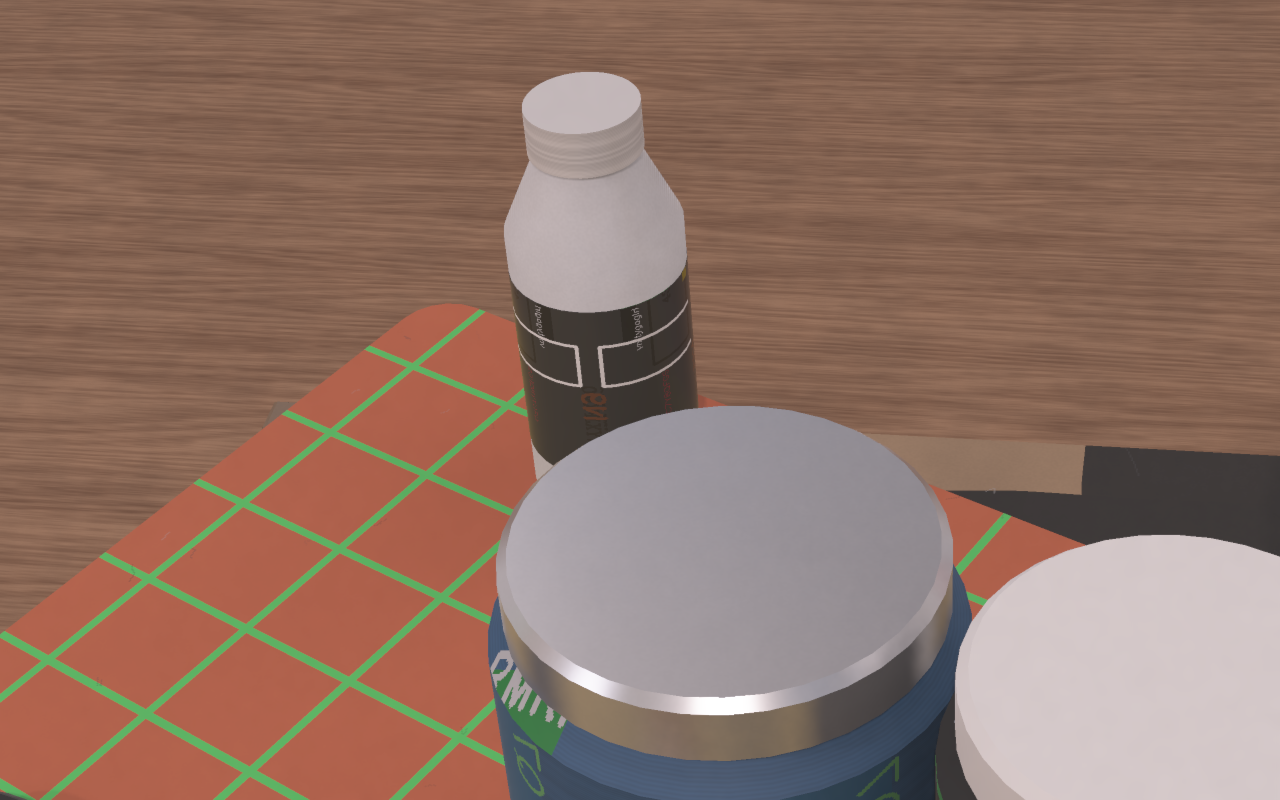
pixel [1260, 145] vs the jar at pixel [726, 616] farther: pixel [1260, 145]
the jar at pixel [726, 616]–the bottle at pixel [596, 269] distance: 20.1 cm
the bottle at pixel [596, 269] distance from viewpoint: 58.7 cm
